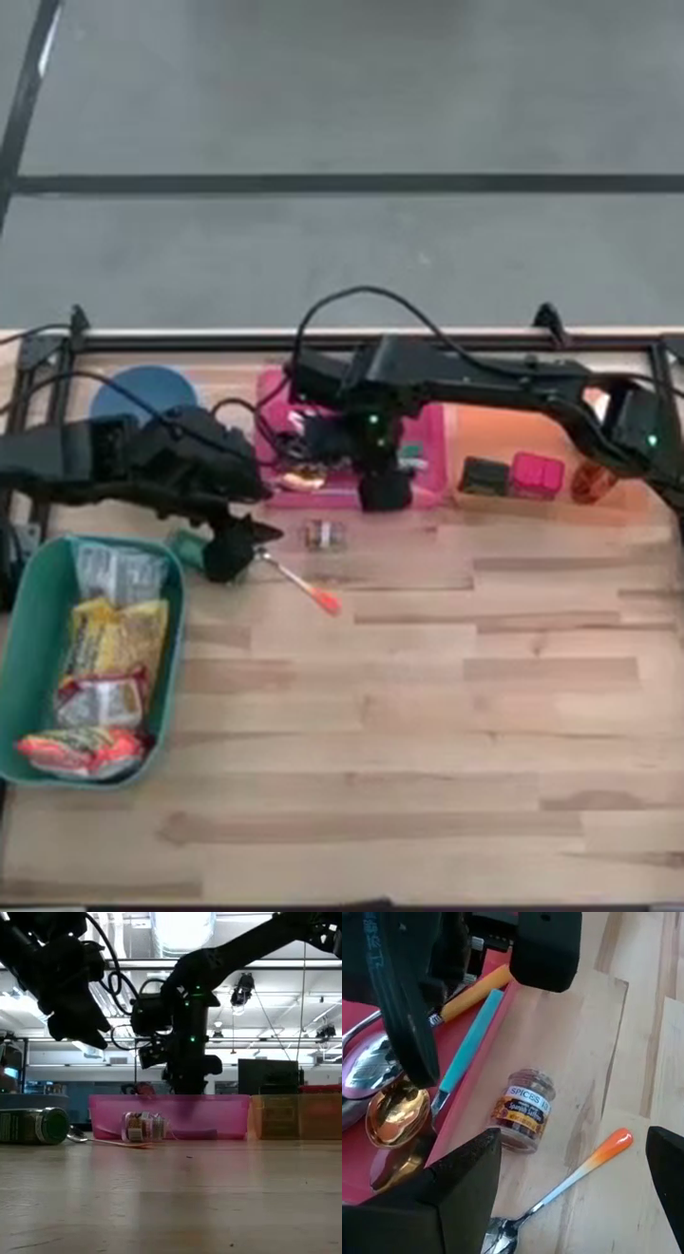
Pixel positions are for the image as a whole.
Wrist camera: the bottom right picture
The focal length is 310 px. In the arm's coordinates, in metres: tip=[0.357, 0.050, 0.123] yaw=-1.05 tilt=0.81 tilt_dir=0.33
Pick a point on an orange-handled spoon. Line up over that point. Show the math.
Orange-handled spoon: pixel (567, 1183)
Going straight down, the gripper lands at: (526, 1189)
Gap right in the picture ≈ 0.031 m
Gap up in the picture ≈ 0.004 m
Picture right, in the arm's axes = (cos(yaw), sin(yaw)) = (cos(-1.05), sin(-1.05)) = (0.498, -0.867)
Picture up, in the arm's axes = (-sin(yaw), cos(yaw)) = (0.867, 0.498)
Move = gap right × picture right + gap up × picture up = 0.031 × (0.498, -0.867) + 0.004 × (0.867, 0.498) = (0.019, -0.025) m
New position = tip + move = (0.357, 0.050) + (0.019, -0.025) = (0.376, 0.025) m
Distance to move = √(0.019² + (-0.025)²) = 0.031 m
Lined up already (within 0.02 m)? 0.031 ≥ 0.02, so no
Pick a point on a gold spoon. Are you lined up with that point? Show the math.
Gold spoon: pixel (396, 1114)
Going straight down, the gripper lands at: (526, 1189)
Gap right in the picture ≈ -0.094 m
Gap up in the picture ≈ 0.043 m
Picture right, in the arm's axes = (cos(yaw), sin(yaw)) = (cos(-1.05), sin(-1.05)) = (0.498, -0.867)
Picture up, in the arm's axes = (-sin(yaw), cos(yaw)) = (0.867, 0.498)
Move = gap right × picture right + gap up × picture up = -0.094 × (0.498, -0.867) + 0.043 × (0.867, 0.498) = (-0.010, 0.103) m
New position = tip + move = (0.357, 0.050) + (-0.010, 0.103) = (0.347, 0.153) m
Distance to move = √((-0.010)² + 0.103²) = 0.103 m
Lined up (within 0.02 m)? 0.103 ≥ 0.02, so no
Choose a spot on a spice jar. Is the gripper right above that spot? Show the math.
Spice jar: pixel (523, 1109)
Going straight down, the gripper lands at: (526, 1189)
Gap right in the picture ≈ -0.008 m
Gap up in the picture ≈ 0.048 m
Picture right, in the arm's axes = (cos(yaw), sin(yaw)) = (cos(-1.05), sin(-1.05)) = (0.498, -0.867)
Picture up, in the arm's axes = (-sin(yaw), cos(yaw)) = (0.867, 0.498)
Move = gap right × picture right + gap up × picture up = -0.008 × (0.498, -0.867) + 0.048 × (0.867, 0.498) = (0.038, 0.031) m
New position = tip + move = (0.357, 0.050) + (0.038, 0.031) = (0.395, 0.081) m
Distance to move = √(0.038² + 0.031²) = 0.049 m
Lined up (within 0.02 m)? 0.049 ≥ 0.02, so no
